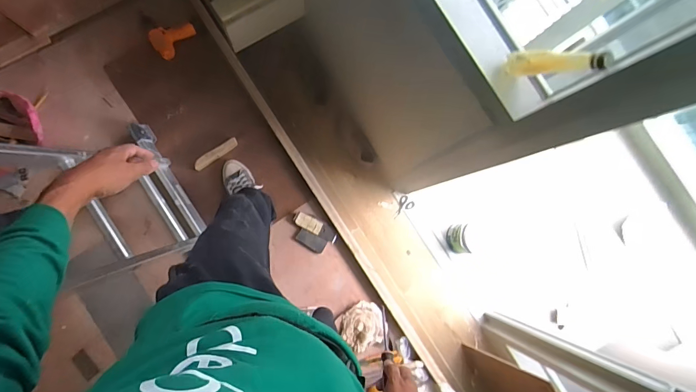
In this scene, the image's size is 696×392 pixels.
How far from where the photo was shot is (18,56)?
1277 mm

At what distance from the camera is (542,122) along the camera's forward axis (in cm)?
74.3

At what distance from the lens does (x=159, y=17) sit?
53.62 inches

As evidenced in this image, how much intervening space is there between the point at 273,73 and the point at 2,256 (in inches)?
58.78

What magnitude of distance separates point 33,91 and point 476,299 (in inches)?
84.80

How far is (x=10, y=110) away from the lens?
49.05 inches

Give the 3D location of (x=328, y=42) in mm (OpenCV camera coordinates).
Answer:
(-90, -707, 1640)

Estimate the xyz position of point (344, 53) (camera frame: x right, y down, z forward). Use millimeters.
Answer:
(-20, -657, 1645)

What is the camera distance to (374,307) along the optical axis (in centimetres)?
141.6

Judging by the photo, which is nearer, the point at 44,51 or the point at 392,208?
the point at 44,51

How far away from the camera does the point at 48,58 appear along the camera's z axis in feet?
4.331

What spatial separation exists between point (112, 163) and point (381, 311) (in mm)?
1128

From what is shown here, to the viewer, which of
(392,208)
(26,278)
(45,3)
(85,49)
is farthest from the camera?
(392,208)

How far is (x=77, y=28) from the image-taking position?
1.332 meters

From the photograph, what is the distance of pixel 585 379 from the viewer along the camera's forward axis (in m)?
1.400

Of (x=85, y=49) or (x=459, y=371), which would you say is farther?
(x=459, y=371)

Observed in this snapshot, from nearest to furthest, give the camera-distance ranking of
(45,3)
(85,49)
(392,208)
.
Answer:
(45,3), (85,49), (392,208)

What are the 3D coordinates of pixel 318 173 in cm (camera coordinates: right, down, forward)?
(-15.3, -11.7, 181.8)

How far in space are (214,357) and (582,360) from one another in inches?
59.43

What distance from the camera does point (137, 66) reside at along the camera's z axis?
1365 millimetres

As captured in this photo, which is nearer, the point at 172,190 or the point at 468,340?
the point at 172,190

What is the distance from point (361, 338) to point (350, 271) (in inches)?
9.84

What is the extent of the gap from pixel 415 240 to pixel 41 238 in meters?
1.635
